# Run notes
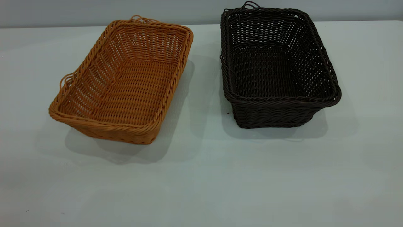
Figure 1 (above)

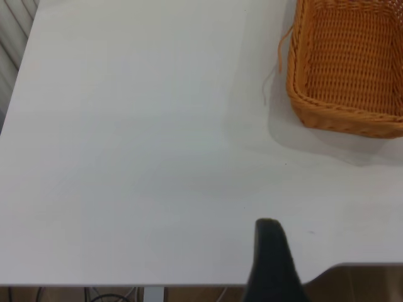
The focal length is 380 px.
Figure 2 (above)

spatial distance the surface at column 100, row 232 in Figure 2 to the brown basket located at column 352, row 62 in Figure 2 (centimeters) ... 43.3
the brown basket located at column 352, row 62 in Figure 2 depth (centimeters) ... 58.0
